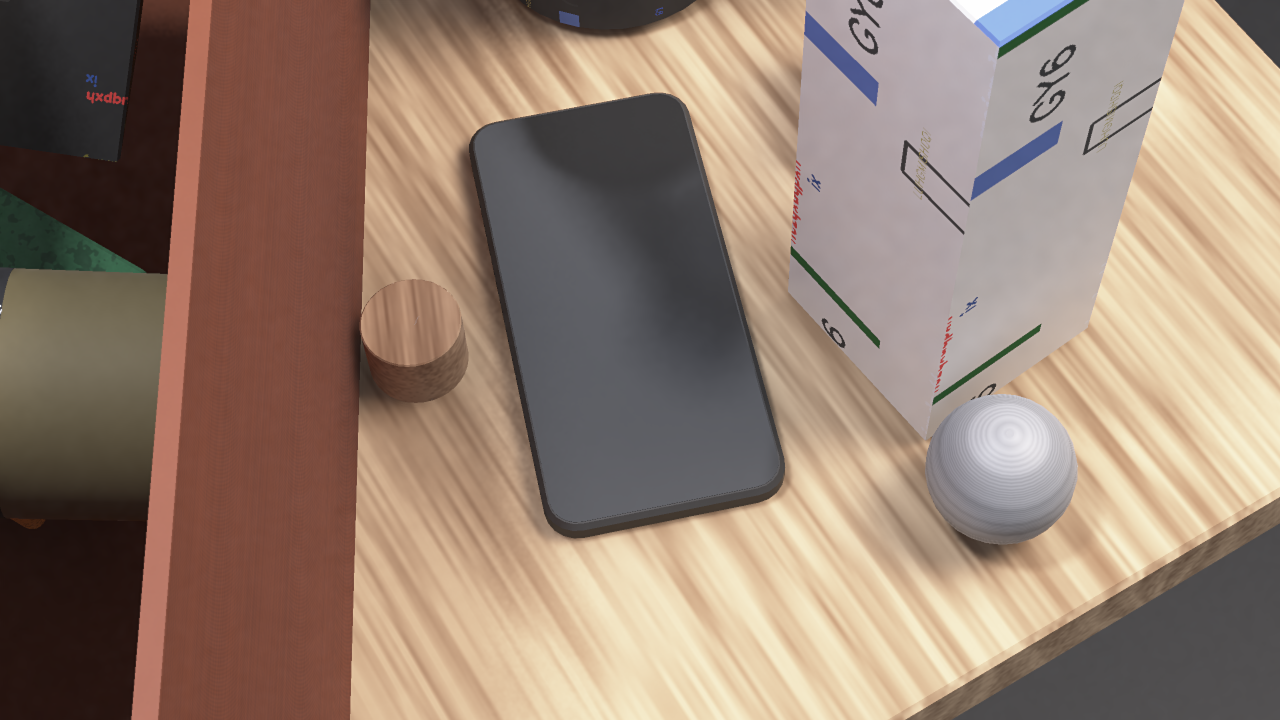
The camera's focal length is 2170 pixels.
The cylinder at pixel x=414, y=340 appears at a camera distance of 0.644 meters.
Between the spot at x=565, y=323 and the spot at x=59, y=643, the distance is 0.175 meters.
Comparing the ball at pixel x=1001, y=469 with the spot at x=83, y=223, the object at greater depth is the spot at x=83, y=223.
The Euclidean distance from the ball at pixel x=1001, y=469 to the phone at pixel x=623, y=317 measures 0.130 meters.
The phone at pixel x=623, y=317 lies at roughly 0.663 meters from the camera.
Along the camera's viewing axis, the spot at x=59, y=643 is 0.619 meters out.
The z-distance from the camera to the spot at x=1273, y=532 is 1.428 meters.
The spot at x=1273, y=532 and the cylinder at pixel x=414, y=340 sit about 0.929 meters from each other.
